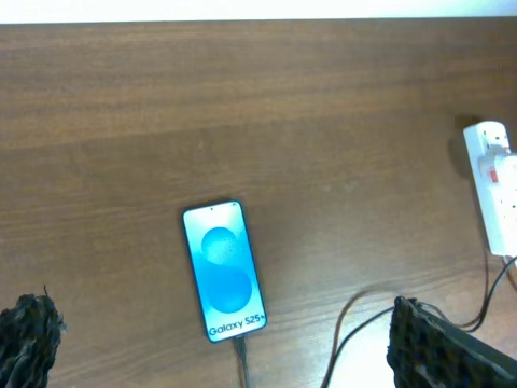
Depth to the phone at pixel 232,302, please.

41.6 centimetres

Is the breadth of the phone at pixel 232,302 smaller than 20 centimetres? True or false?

true

